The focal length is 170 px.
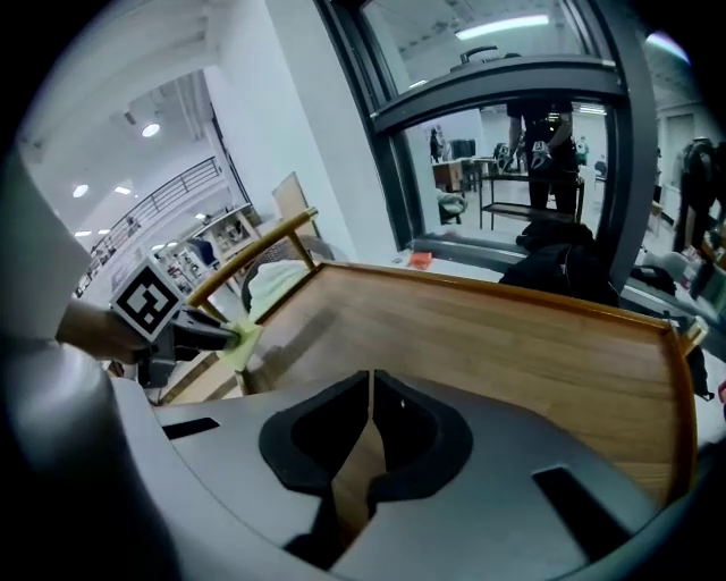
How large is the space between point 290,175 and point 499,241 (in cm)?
116.0

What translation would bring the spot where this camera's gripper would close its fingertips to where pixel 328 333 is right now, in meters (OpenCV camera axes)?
(-0.058, 0.014, 0.141)

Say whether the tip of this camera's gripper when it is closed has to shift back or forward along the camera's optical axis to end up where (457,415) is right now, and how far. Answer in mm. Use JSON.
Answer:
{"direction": "back", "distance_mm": 50}

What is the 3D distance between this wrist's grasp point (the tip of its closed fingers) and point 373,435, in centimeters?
8.6

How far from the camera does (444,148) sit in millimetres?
3088

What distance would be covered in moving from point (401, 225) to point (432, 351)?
80.6 cm

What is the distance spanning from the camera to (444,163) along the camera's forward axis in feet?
8.54

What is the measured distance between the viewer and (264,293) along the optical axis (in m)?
0.72

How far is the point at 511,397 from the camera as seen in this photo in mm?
108

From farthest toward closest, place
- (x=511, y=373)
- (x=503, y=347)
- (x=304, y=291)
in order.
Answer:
(x=304, y=291) → (x=503, y=347) → (x=511, y=373)

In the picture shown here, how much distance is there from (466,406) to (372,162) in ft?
2.78

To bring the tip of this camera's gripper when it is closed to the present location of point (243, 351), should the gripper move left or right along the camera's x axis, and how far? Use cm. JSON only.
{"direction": "left", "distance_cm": 19.4}

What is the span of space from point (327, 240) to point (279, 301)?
2.162 feet

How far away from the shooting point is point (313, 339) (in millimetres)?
248

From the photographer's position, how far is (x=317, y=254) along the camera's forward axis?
35.60 inches

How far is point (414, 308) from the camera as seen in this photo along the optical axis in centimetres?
22.6

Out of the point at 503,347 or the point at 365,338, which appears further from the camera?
the point at 365,338

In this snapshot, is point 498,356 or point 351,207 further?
point 351,207

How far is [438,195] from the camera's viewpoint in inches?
49.23

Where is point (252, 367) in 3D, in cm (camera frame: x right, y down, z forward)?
(-20.6, 13.6, 24.5)

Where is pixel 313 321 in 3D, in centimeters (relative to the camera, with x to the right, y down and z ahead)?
(-9.9, 5.7, 28.0)

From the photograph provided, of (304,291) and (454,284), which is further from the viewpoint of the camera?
(304,291)

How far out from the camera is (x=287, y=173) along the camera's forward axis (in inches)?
31.87

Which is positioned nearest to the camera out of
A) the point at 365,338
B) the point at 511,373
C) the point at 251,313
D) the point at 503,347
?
the point at 511,373

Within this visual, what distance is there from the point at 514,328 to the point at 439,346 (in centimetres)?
8.6

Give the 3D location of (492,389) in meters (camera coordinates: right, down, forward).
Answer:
(0.108, 0.091, 0.121)
